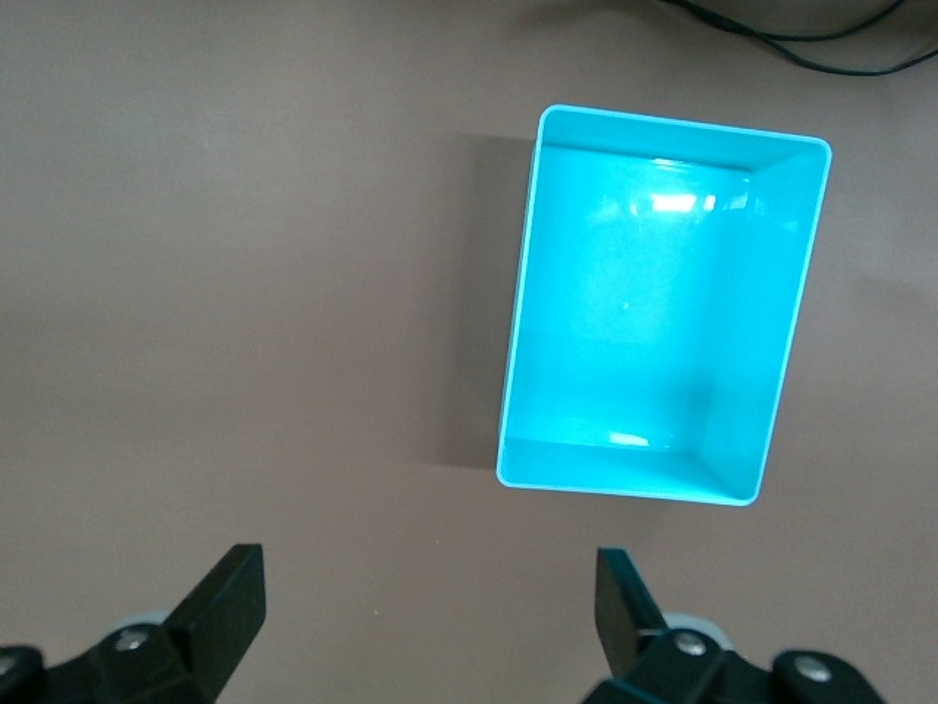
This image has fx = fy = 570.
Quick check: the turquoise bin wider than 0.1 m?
Yes
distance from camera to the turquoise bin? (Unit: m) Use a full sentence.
From the viewpoint of this photo, the turquoise bin is 0.564 m away.
